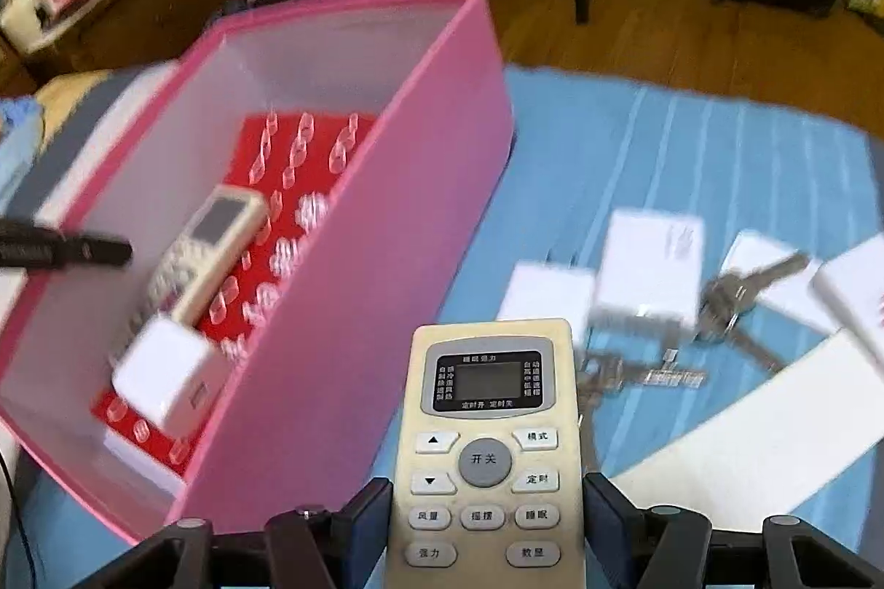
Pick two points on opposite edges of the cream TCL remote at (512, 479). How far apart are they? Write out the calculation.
Physical size ≈ 4.7 cm
Edge pixels: (395, 482), (580, 478)
Size in the image = √((580 − 395)² + (482 − 478)²) = 185 px
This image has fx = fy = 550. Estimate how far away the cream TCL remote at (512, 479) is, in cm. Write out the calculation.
Depth = focal length × physical size / size in the image = 550 × 4.7 / 185 = 14.0 cm
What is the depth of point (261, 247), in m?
0.322
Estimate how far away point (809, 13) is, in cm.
97.7
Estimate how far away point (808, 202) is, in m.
0.260
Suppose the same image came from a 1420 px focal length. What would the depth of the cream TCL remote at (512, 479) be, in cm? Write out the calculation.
Depth = focal length × physical size / size in the image = 1420 × 4.7 / 185 = 36.1 cm
